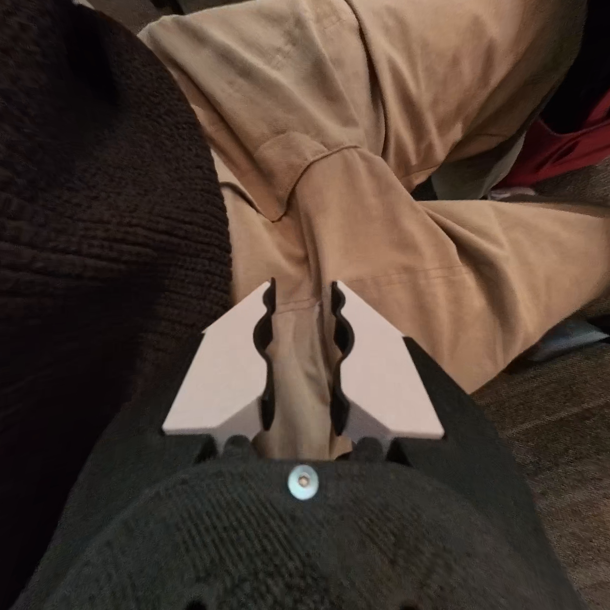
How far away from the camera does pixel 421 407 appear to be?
0.068m

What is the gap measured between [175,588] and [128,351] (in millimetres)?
98

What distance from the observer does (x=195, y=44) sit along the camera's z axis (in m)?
0.176

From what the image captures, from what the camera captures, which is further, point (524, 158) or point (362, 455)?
point (524, 158)

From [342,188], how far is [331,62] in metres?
0.088

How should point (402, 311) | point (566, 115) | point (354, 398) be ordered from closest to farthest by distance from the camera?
1. point (354, 398)
2. point (402, 311)
3. point (566, 115)

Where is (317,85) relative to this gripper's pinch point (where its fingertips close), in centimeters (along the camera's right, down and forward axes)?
(0.8, -13.4, 2.0)

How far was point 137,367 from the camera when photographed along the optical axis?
4.64 inches

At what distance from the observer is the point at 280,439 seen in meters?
0.156

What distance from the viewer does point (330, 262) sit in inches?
6.56

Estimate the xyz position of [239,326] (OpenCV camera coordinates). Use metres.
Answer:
(-0.025, 0.008, 0.097)

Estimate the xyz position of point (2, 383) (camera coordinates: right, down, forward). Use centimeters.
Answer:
(-9.2, 2.4, 7.8)

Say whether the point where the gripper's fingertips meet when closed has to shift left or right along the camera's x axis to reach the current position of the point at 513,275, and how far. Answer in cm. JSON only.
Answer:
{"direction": "right", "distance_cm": 14.4}

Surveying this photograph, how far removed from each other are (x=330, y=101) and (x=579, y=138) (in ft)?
2.270

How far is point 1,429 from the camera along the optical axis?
79 mm

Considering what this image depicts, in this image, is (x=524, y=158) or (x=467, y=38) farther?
(x=524, y=158)

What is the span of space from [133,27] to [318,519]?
136.8cm

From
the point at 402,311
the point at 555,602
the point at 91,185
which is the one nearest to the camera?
the point at 555,602

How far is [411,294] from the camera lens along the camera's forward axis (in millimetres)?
171

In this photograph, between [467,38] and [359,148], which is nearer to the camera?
[359,148]

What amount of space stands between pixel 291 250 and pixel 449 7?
8.54 inches

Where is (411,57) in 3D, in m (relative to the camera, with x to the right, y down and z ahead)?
(0.080, -0.186, 0.192)

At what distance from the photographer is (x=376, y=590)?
3.8 cm

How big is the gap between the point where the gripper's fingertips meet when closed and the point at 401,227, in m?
0.078

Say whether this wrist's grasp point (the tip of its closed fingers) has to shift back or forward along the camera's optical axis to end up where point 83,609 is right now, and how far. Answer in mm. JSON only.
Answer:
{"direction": "back", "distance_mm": 116}

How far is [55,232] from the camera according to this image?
85 millimetres

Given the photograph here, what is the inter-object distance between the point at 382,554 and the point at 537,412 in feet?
3.437
